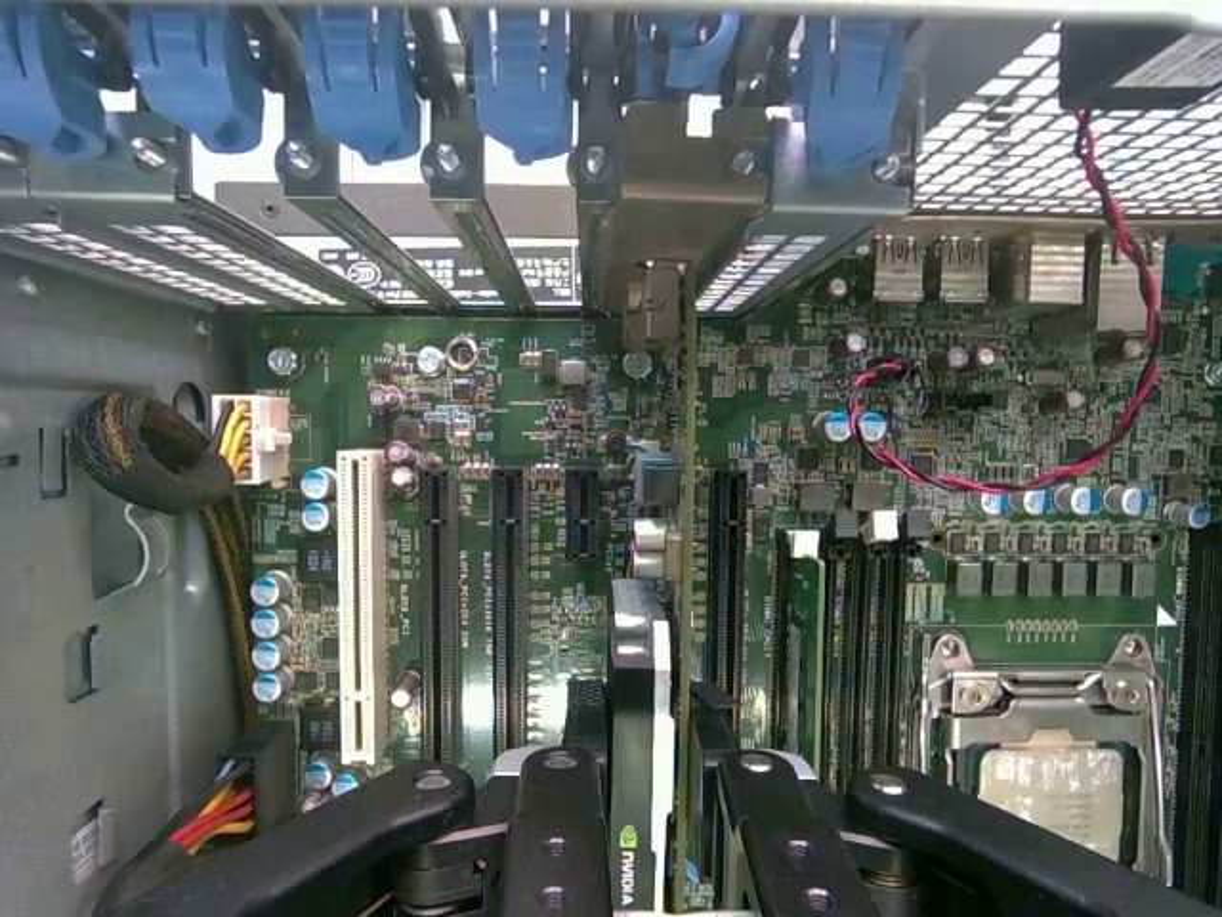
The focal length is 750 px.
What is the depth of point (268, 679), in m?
0.207
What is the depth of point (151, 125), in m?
0.101
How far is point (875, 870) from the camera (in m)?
0.093
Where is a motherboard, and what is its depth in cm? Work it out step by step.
Location: (986, 640)
Edges: (254, 560), (1188, 560)
Size in the image = 1188 − 254 = 934 px
True size ≈ 27.3 cm
Distance from the camera = focal length × true size / size in the image = 750 × 27.3 / 934 = 21.9 cm
